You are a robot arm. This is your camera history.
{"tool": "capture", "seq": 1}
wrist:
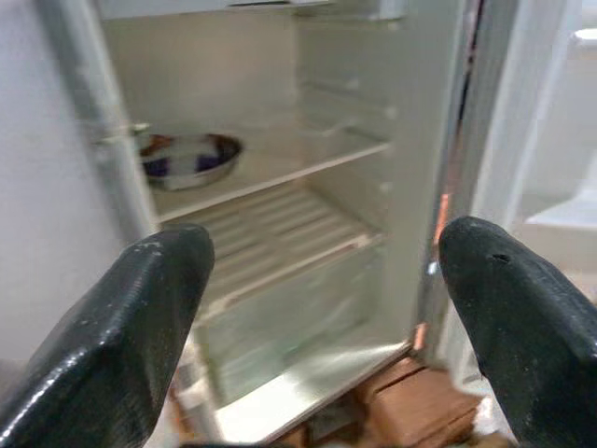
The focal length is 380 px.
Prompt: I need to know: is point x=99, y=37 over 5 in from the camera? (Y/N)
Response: Y.

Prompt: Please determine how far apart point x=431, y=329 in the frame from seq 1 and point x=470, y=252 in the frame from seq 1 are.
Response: 27.0 in.

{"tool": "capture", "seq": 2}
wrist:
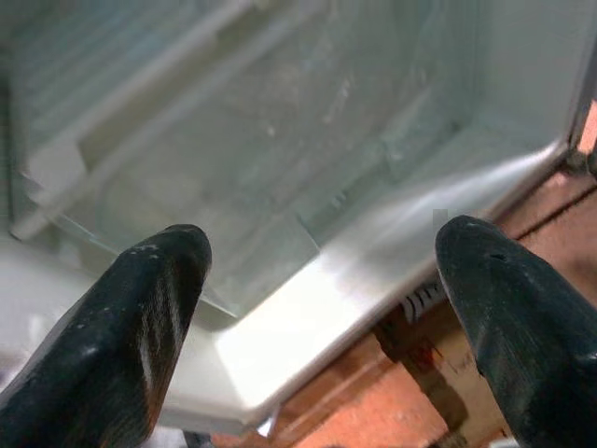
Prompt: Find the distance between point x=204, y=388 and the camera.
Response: 12.2 in.

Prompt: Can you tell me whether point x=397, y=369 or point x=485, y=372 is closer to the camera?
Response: Point x=485, y=372.

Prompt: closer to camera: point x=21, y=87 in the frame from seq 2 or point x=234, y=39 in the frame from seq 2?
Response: Point x=234, y=39 in the frame from seq 2.

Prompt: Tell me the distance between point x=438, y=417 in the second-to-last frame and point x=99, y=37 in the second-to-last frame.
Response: 31.2 in.

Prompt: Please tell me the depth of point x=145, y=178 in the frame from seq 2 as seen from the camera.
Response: 10.0 in.

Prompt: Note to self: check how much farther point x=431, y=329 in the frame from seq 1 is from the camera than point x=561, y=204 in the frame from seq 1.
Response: 8.3 in.

